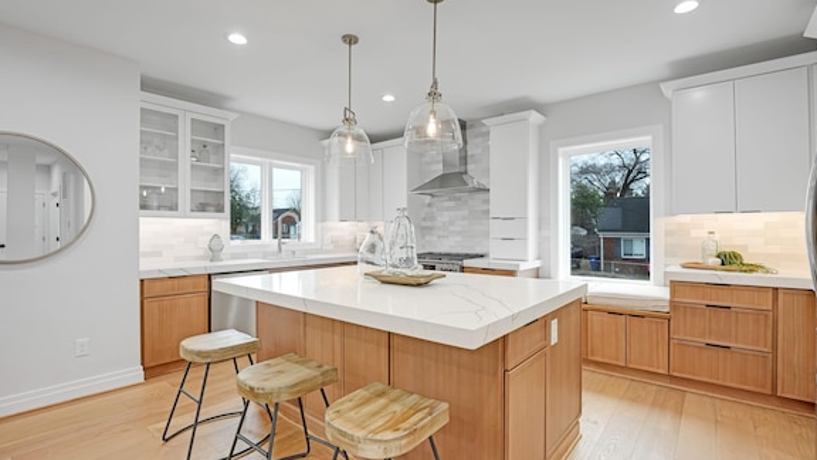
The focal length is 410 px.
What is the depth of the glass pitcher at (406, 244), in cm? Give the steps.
Endpoints: (399, 207), (411, 272)
Physical span ≈ 37.6 cm
Span in pixels = √((411 - 399)² + (272 - 207)²) = 66 px
Distance = focal length · physical span / span in pixels = 410 · 37.6 / 66 = 233.6 cm
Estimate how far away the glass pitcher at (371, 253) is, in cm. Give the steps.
Endpoints: (370, 227), (372, 270)
Physical span ≈ 26.9 cm
Span in pixels = √((372 - 370)² + (270 - 227)²) = 43 px
Distance = focal length · physical span / span in pixels = 410 · 26.9 / 43 = 256.5 cm
